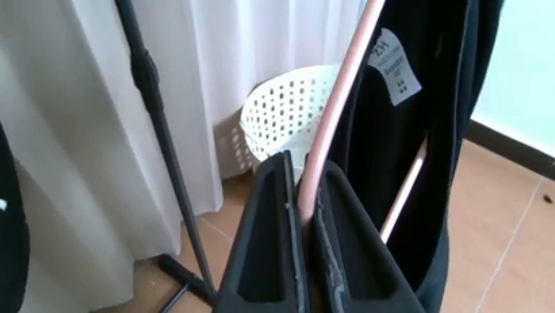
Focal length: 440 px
Query: Could you tell me how far apart the point at column 339, row 41 and the point at column 540, row 287 really are (centimetres)?
Result: 92 centimeters
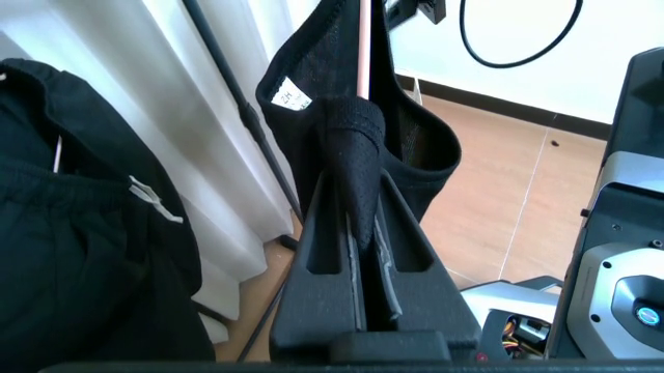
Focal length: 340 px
Query: Could you tell me how far apart the point at column 87, row 195 and the point at column 564, row 314 really are (centimetres)?
Result: 53 centimeters
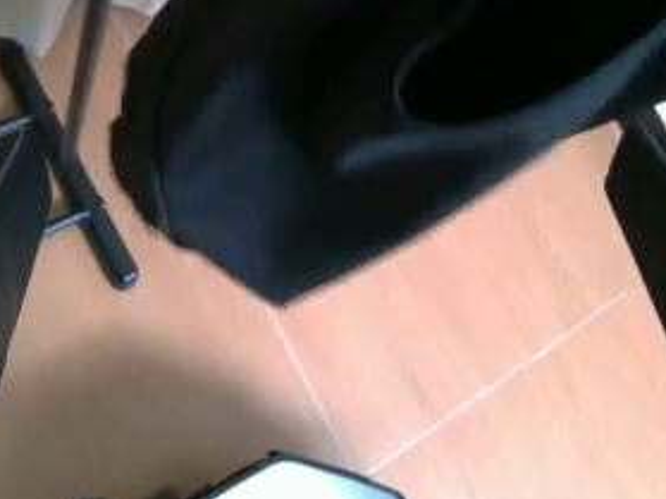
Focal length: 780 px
Query: Could you tell me how far apart the point at column 17, row 452 and the point at column 514, row 273 really are (centimetres)?
Result: 84 centimeters
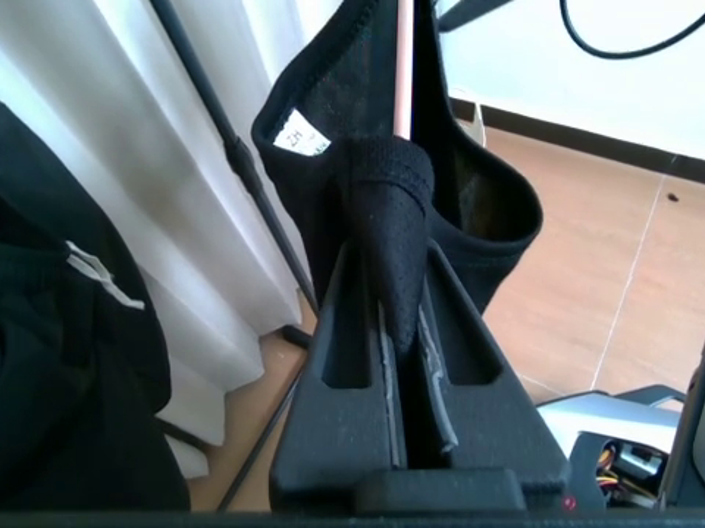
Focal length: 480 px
Query: Could you tell me how far apart the point at column 633, row 204 and the point at column 194, row 285 really are (centimetres)?
Result: 130 centimeters
